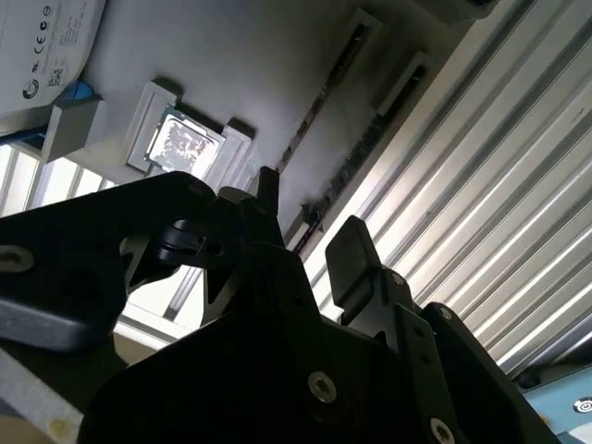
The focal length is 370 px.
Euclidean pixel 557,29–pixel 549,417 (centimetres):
28.1
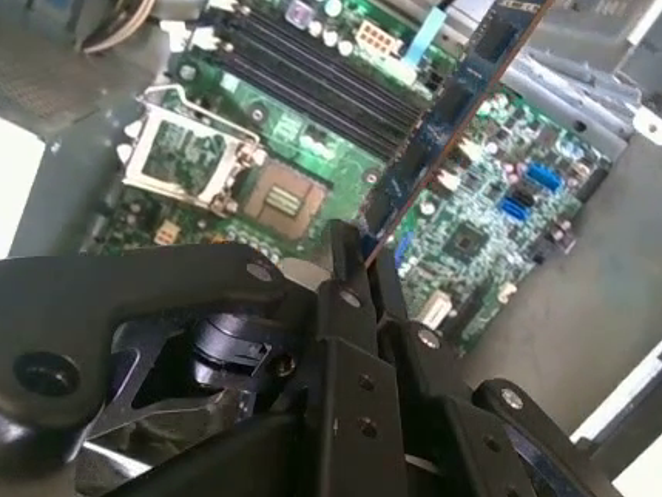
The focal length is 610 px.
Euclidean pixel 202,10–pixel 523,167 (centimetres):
19.4
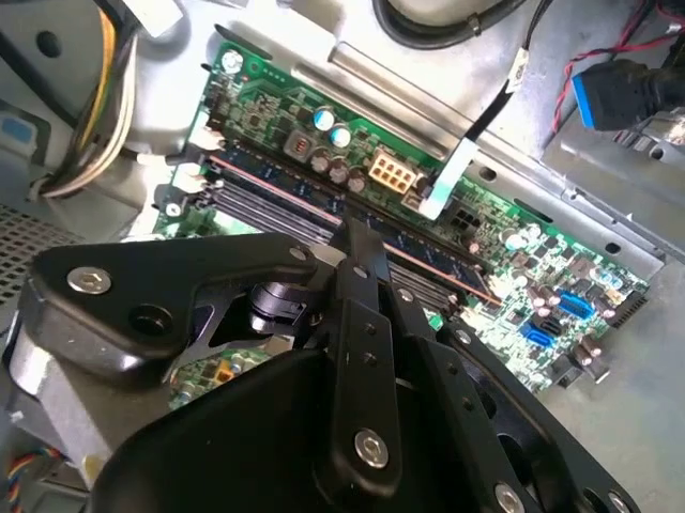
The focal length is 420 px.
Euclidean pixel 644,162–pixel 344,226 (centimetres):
10.5
